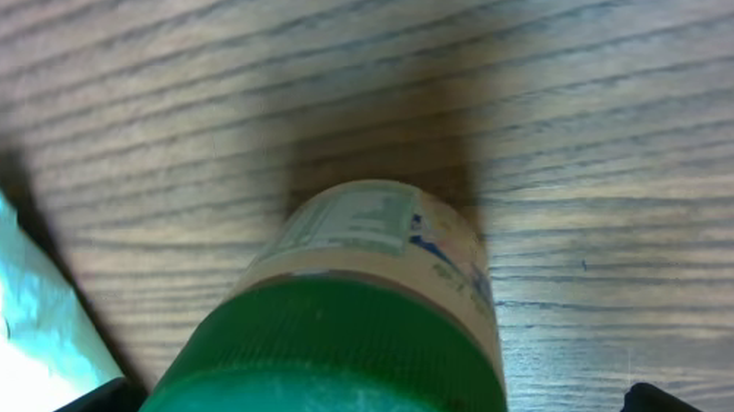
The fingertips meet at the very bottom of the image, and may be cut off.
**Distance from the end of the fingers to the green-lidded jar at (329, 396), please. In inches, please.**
Roughly 1.4 in.

